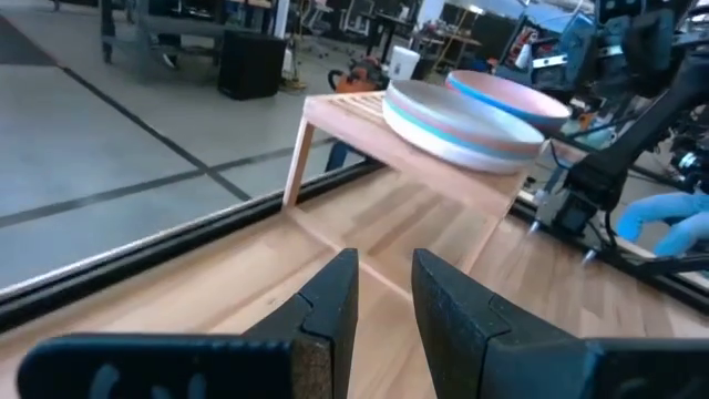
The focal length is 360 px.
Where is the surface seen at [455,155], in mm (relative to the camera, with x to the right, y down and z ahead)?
(98, -47, 354)

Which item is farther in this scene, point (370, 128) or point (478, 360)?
point (370, 128)

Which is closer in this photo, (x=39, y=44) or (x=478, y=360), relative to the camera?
(x=478, y=360)

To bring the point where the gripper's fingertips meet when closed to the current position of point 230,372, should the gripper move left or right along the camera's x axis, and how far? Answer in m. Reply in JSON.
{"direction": "left", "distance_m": 0.023}

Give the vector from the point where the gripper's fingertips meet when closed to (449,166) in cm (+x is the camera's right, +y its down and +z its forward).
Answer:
(8.2, -5.5, 25.0)

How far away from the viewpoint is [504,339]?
5.8 cm

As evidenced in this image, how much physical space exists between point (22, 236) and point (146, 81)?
2.28 meters

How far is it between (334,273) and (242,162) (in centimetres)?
252.2

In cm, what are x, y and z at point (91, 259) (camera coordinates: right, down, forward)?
(-24.6, 5.3, 32.8)

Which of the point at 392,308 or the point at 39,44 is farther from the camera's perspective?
the point at 39,44

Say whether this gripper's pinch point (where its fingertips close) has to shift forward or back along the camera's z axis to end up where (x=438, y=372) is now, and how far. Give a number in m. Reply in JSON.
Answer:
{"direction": "back", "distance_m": 0.026}

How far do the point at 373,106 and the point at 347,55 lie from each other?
195.52 inches

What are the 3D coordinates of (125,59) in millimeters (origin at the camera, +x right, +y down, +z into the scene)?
(-2295, -1425, 3524)

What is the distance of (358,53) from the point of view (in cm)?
483.9

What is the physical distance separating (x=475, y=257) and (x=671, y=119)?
516mm

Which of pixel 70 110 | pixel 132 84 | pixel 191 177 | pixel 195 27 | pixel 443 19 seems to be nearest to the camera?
pixel 191 177

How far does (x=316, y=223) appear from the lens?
1.635ft

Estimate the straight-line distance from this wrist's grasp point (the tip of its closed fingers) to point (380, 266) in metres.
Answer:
0.35

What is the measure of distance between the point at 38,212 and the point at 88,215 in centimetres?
17.9

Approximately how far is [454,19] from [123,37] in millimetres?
3523

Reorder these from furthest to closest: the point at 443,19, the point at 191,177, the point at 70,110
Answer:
1. the point at 443,19
2. the point at 70,110
3. the point at 191,177

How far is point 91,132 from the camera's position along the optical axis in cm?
222.9

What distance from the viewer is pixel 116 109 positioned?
259.7 centimetres

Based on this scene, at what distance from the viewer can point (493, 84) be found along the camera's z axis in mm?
577

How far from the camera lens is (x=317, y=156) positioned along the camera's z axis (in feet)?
9.51

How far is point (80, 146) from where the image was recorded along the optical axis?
2.05m

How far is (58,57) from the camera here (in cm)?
310.0
